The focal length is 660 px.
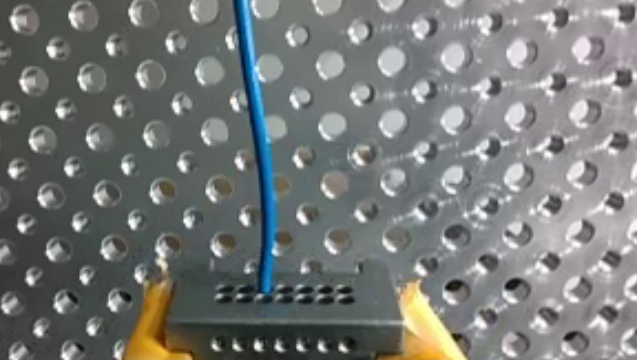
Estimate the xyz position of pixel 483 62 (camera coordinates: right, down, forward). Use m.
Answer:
(0.052, -0.037, 0.219)

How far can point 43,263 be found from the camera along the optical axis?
23.4 centimetres

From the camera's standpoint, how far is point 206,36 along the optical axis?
21.8 centimetres

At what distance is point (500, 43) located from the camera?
0.218m

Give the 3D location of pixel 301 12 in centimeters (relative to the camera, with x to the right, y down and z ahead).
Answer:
(-0.5, -5.4, 21.6)

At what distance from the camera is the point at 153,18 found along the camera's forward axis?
8.56 inches

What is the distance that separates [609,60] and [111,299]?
0.610ft

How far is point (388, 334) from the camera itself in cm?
11.3

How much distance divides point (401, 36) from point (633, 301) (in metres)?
0.120

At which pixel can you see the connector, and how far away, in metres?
[286, 312], 0.113 metres

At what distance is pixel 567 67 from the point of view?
0.719ft

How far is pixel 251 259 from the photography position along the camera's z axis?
23.3 centimetres

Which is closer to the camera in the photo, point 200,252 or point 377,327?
point 377,327

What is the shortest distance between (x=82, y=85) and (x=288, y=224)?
0.084 m

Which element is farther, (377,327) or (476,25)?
(476,25)

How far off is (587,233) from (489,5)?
8.3 cm

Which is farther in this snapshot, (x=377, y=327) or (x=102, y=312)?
(x=102, y=312)

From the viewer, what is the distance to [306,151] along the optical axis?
0.228 metres
